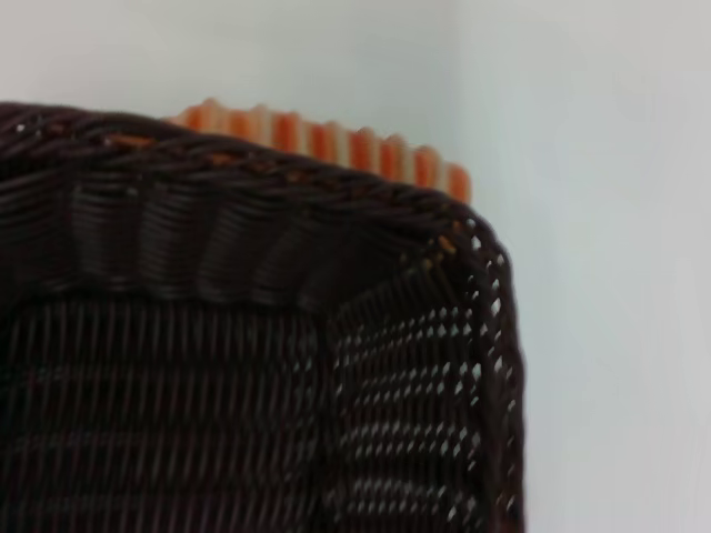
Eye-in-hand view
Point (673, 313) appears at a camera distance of 0.41 m.
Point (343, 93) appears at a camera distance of 0.36 m.
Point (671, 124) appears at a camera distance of 0.43 m.
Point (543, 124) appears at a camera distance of 0.40 m.
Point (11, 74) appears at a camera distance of 0.31 m.
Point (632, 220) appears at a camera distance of 0.41 m.
